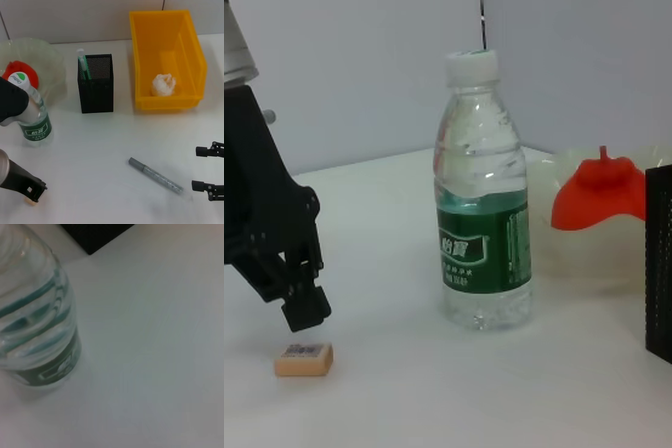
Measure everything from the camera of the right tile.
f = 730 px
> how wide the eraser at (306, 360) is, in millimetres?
It's about 20 mm across.
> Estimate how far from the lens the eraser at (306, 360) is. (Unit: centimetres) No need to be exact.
About 44 cm from the camera.
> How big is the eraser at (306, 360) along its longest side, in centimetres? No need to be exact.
Probably 3 cm.
